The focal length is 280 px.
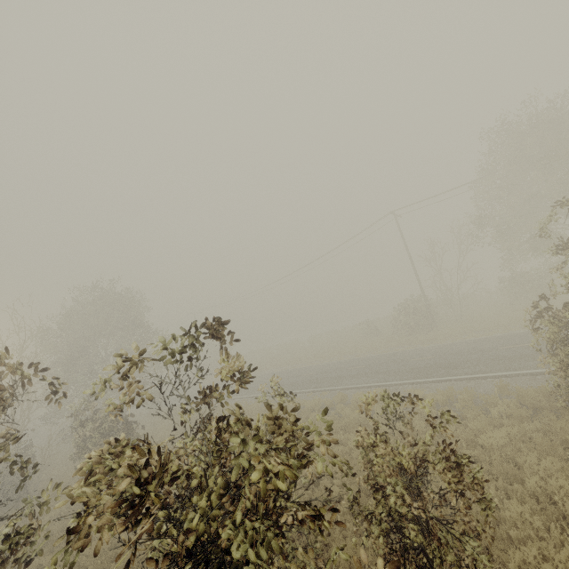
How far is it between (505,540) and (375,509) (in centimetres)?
419

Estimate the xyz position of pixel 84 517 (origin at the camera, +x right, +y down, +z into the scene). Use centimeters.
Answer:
(-207, 241, 294)

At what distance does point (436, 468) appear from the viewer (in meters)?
3.72

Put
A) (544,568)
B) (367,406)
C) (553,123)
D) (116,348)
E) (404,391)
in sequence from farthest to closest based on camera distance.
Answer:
1. (116,348)
2. (553,123)
3. (404,391)
4. (544,568)
5. (367,406)

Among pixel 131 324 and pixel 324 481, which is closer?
pixel 324 481

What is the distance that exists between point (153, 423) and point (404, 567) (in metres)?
27.4

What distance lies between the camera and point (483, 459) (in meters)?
8.09

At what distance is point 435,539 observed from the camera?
13.0 ft

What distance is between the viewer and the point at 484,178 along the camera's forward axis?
901 inches

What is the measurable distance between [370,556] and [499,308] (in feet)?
89.5

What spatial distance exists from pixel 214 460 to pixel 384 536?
2540 millimetres

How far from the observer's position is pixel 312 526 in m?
2.44

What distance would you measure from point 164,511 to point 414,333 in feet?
90.2

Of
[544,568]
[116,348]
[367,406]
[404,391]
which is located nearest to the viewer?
[367,406]

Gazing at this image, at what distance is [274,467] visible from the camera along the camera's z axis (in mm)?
2109

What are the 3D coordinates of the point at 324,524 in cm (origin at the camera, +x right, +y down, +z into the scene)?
(32, 196, 233)

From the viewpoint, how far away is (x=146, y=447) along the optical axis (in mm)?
2988

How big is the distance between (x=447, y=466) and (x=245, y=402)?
71.0ft

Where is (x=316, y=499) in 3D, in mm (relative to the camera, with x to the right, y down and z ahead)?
(379, 2504, 3318)

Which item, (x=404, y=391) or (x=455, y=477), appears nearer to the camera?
(x=455, y=477)

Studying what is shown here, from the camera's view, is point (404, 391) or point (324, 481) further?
point (404, 391)

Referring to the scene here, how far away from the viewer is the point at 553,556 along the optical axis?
193 inches
